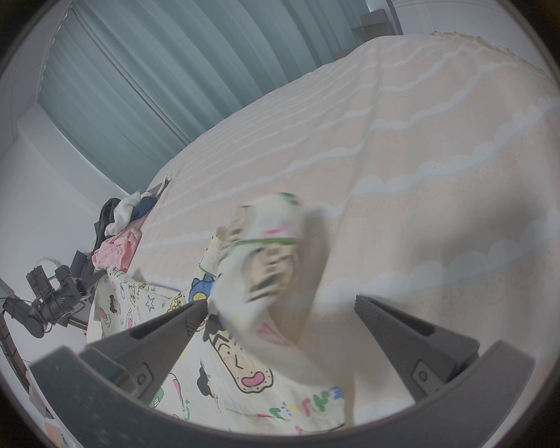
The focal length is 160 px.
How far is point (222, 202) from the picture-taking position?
0.244 meters

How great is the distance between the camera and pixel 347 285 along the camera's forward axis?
0.094m

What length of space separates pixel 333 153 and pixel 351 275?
0.454 ft

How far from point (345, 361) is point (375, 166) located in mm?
151

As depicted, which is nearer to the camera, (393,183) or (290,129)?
(393,183)

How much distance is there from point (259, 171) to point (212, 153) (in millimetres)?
338

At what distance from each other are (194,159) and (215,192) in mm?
425

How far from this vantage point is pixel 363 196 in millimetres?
119

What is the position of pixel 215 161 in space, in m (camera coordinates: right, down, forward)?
(-0.174, -0.171, 0.394)

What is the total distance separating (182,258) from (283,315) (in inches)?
7.42

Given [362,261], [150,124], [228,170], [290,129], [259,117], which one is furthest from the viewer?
[150,124]

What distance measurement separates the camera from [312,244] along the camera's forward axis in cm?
12.8

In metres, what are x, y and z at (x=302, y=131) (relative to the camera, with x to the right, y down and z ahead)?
(0.038, -0.157, 0.244)

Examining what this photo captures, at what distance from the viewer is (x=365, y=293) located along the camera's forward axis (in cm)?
8.6

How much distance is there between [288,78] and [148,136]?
1.400 meters

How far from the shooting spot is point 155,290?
0.210 m

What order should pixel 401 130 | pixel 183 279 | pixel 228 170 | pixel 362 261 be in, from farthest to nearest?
pixel 228 170 → pixel 183 279 → pixel 401 130 → pixel 362 261

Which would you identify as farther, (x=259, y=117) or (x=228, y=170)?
(x=259, y=117)

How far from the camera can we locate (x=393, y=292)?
77mm

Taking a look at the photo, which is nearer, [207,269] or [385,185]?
[385,185]

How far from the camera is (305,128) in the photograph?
24.5 centimetres

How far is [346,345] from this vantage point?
0.076 meters

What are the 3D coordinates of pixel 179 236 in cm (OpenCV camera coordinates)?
(-18.6, 2.3, 26.2)
